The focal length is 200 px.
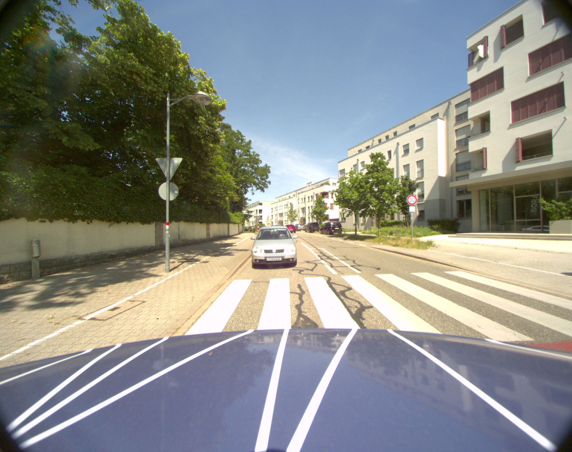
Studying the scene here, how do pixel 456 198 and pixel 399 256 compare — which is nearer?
pixel 399 256

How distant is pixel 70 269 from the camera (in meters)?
6.60

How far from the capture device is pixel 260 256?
6.80m

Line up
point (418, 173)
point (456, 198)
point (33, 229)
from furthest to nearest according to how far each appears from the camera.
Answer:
1. point (418, 173)
2. point (456, 198)
3. point (33, 229)

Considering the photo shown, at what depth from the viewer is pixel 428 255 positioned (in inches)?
355

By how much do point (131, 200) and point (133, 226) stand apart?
1230mm

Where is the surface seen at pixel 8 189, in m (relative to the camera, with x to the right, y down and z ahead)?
(-7.23, -1.01, 5.21)

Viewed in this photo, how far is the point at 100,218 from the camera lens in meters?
7.43

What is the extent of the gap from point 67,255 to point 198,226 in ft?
27.3

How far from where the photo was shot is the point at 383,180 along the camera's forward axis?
14.8 meters

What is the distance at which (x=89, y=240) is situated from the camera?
285 inches

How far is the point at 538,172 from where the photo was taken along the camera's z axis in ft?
41.0

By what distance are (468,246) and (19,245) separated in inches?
719

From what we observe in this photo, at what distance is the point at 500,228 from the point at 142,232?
149 feet

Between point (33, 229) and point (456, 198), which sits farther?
point (456, 198)

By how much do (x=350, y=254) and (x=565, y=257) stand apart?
25.4 ft

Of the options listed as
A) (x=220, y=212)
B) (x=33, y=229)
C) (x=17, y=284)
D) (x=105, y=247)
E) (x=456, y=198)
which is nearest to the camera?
(x=17, y=284)

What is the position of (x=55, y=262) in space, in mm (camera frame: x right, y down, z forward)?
(-7219, 1050, 6250)

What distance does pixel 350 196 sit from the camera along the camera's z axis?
16.4 meters

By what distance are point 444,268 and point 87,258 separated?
1231 centimetres

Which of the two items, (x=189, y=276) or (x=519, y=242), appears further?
(x=519, y=242)

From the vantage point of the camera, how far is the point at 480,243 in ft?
40.3

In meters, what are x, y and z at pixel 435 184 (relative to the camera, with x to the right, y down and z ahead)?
(18.43, -5.37, 24.92)
